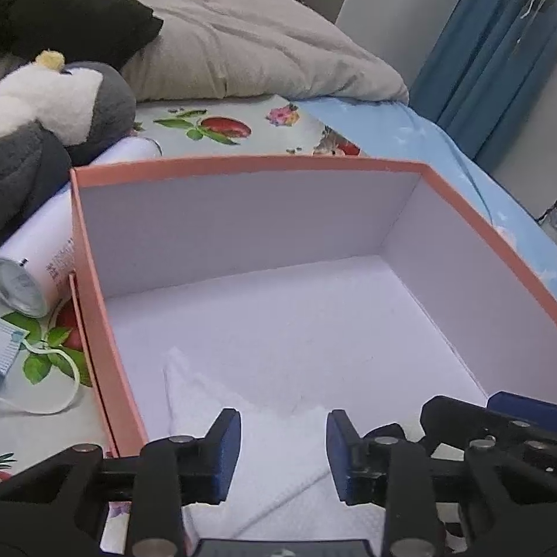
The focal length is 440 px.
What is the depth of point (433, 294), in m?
0.40
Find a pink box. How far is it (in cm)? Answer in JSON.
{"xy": [352, 285], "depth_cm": 40.7}
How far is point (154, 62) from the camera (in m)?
0.48
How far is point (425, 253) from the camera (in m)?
0.40
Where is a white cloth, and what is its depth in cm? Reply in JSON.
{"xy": [281, 496], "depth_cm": 24.4}
